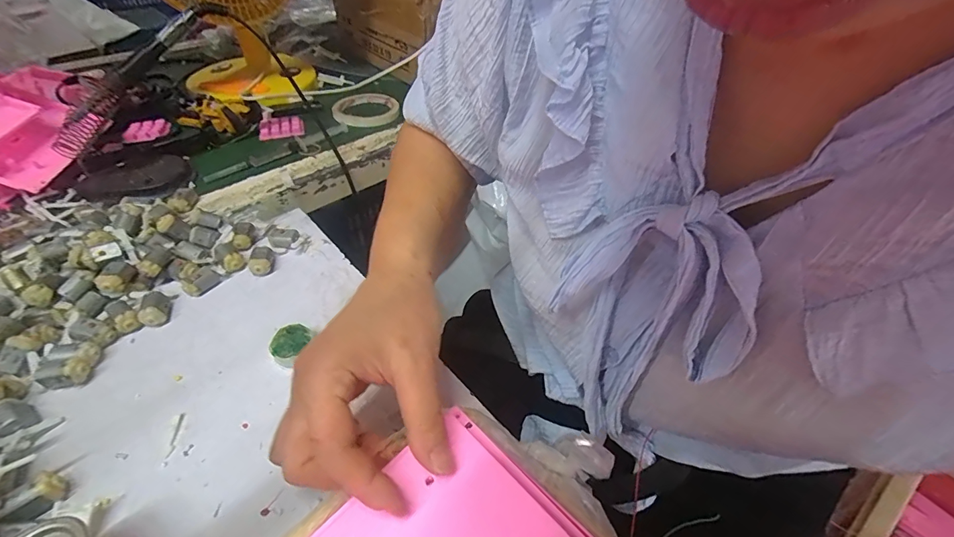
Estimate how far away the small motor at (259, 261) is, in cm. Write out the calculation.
Opposite edges: (261, 246), (261, 276)
Actual span ≈ 3.0 cm
Span in the image = 276 - 246 = 30 px
Focal length ≈ 410 px
Depth = focal length · actual span / span in the image = 410 · 3.0 / 30 = 41.0 cm
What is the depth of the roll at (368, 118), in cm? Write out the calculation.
Opposite edges: (331, 110), (400, 110)
Actual span ≈ 10.5 cm
Span in the image = 400 - 331 = 69 px
Depth = focal length · actual span / span in the image = 410 · 10.5 / 69 = 62.4 cm
